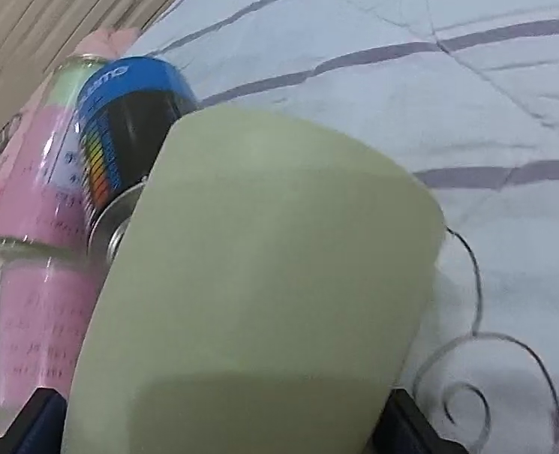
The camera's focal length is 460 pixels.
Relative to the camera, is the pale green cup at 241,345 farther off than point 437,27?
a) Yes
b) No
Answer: b
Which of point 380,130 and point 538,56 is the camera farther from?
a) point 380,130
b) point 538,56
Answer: a
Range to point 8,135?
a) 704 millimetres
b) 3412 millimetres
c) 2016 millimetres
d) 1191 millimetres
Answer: d
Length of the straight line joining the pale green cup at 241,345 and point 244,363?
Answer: 3 millimetres.
